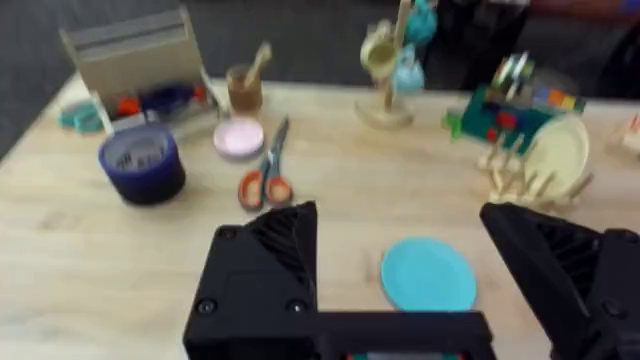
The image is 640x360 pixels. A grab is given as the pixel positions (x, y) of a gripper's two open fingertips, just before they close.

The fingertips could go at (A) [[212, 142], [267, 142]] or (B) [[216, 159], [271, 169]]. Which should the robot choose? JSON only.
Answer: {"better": "A", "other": "slips"}

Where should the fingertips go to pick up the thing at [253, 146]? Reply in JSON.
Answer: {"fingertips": [[212, 146], [267, 138]]}

